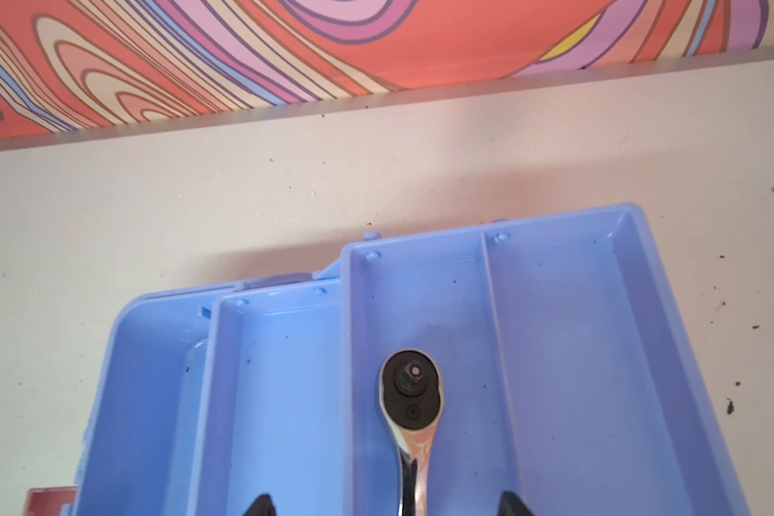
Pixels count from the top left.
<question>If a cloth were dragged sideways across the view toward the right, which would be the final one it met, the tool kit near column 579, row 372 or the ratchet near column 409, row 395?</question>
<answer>the tool kit</answer>
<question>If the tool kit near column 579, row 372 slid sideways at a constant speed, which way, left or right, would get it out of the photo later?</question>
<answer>left</answer>
